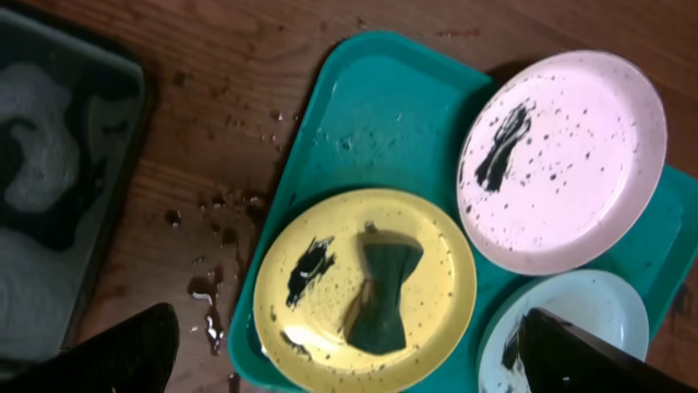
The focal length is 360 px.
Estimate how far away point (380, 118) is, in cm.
28.1
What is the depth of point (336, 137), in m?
0.278
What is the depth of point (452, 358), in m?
0.341
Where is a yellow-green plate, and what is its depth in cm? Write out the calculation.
Location: (325, 366)
Edge pixels: (255, 290), (476, 290)
Apparent size = 476 − 255 = 221 px
Actual size ≈ 18.9 cm
Depth = focal length × actual size ÷ apparent size = 360 × 18.9 ÷ 221 = 30.8 cm
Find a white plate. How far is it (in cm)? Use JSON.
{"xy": [543, 219], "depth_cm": 31.8}
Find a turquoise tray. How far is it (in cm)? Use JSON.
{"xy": [398, 98], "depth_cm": 28.1}
